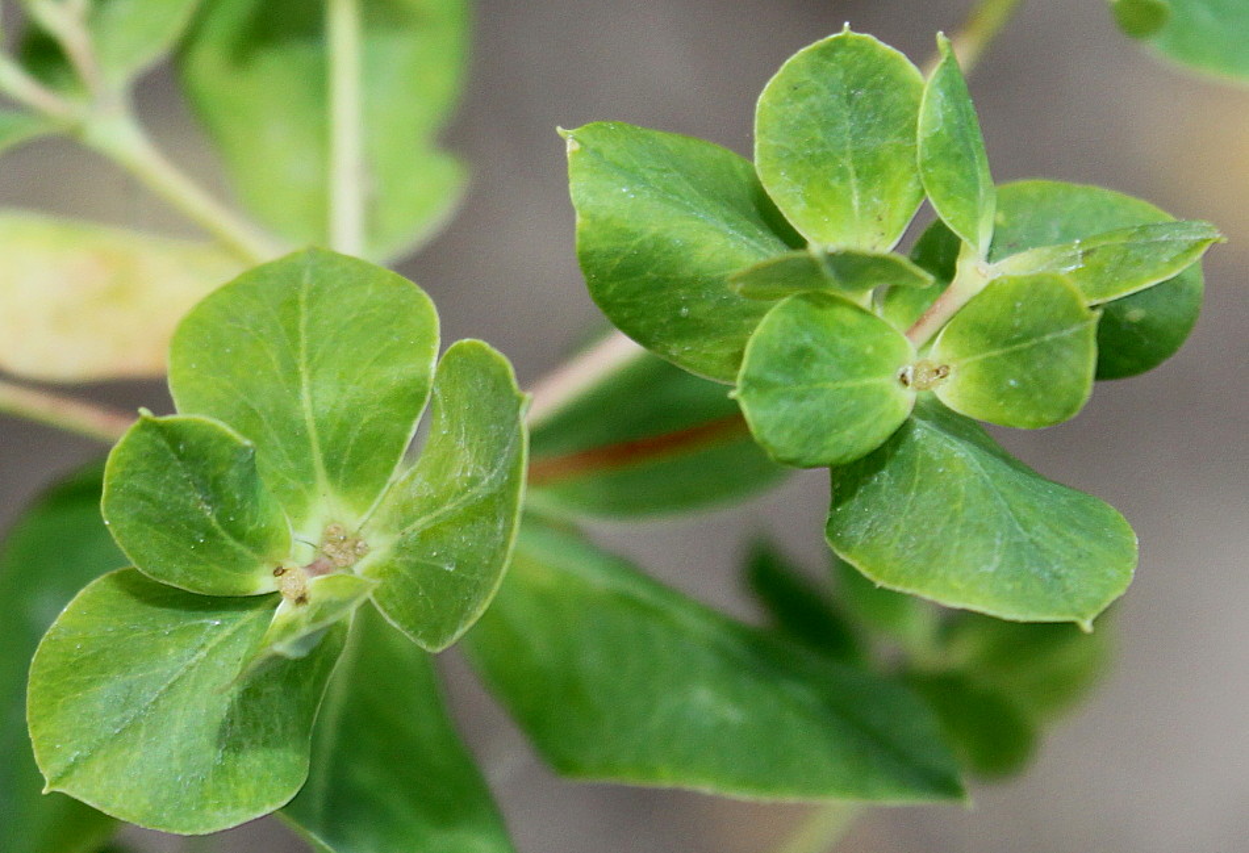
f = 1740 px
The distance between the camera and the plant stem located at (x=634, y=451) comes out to 4.5 inches.
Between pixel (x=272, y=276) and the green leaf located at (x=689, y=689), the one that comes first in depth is pixel (x=272, y=276).
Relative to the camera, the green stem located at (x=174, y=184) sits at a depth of 4.2 inches.
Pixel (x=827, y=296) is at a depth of 2.9 inches.
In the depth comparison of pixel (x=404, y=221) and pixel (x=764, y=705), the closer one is pixel (x=764, y=705).
